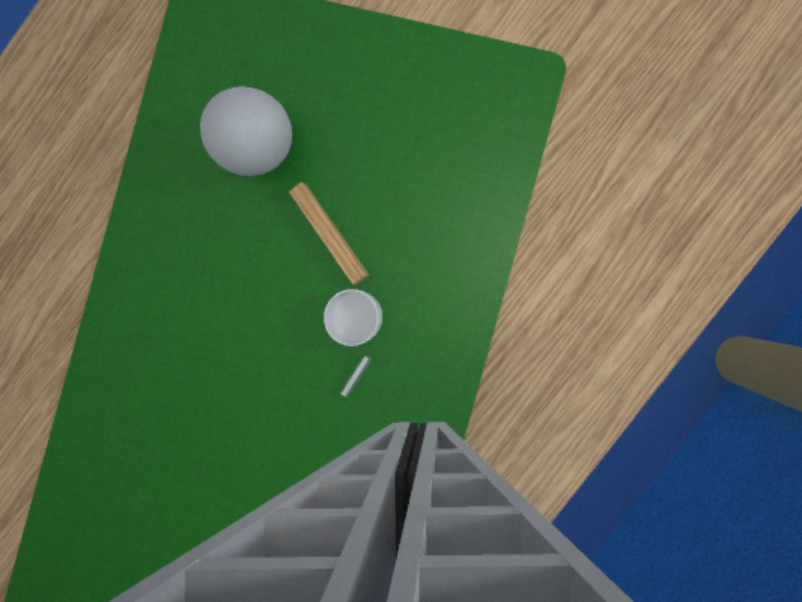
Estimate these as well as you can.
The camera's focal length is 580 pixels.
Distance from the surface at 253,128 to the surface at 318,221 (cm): 9.0
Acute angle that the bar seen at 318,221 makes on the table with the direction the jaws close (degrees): 55
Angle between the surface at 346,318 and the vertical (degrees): 90
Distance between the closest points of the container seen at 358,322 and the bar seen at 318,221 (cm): 0.5
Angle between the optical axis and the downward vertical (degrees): 12
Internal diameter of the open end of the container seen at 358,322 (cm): 4.4
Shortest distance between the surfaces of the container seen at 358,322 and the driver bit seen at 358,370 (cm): 1.0
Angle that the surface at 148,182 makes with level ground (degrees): 0
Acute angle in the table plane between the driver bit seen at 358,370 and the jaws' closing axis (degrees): 57
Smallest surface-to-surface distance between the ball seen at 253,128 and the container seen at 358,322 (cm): 11.5
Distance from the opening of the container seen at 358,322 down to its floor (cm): 1.5
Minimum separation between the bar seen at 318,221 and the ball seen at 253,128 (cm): 2.2
